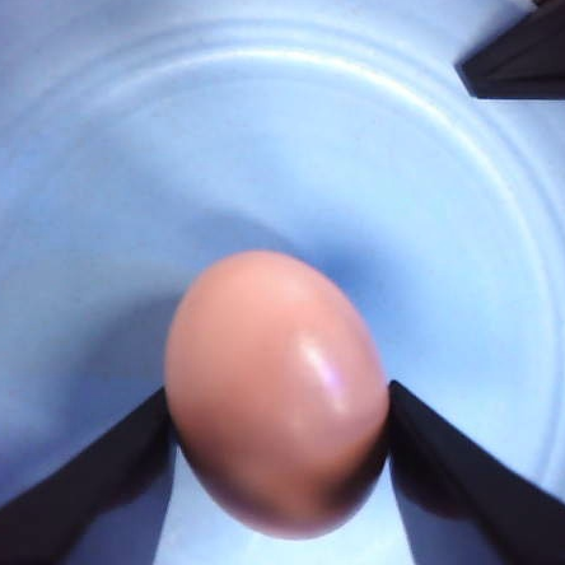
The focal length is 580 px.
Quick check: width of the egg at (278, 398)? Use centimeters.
4.0 centimeters
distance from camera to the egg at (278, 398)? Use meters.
0.100 meters
